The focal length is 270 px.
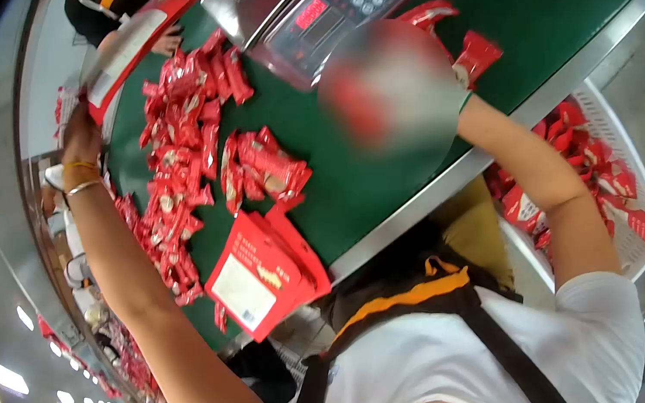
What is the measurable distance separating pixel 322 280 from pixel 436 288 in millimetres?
277

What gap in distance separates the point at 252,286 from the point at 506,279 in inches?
23.08

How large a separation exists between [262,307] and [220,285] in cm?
14.0

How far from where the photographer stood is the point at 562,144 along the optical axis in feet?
1.76

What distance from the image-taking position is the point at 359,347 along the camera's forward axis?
0.794 feet

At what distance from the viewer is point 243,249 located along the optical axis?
593 mm

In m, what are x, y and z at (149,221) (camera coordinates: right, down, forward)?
(-0.582, 0.057, 0.748)

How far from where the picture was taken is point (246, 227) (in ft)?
1.88

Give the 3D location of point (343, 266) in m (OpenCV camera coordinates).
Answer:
(0.039, 0.124, 0.500)

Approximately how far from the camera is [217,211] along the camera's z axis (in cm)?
61.9

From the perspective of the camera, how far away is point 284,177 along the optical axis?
452 millimetres

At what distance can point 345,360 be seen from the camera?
0.774 feet

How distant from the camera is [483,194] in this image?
49.0 centimetres

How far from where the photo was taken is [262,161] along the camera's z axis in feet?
1.50

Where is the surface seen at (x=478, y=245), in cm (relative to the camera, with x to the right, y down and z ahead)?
(32.0, 8.9, 47.4)
